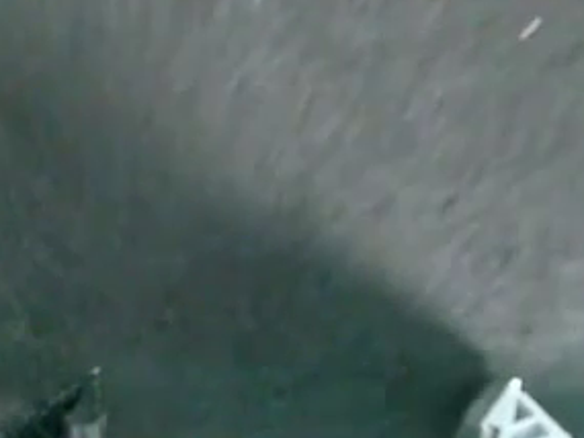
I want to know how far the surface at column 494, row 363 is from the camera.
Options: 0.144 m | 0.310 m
0.144 m

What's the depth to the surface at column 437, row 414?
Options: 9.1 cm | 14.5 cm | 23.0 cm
14.5 cm

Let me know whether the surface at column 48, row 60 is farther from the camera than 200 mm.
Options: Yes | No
No

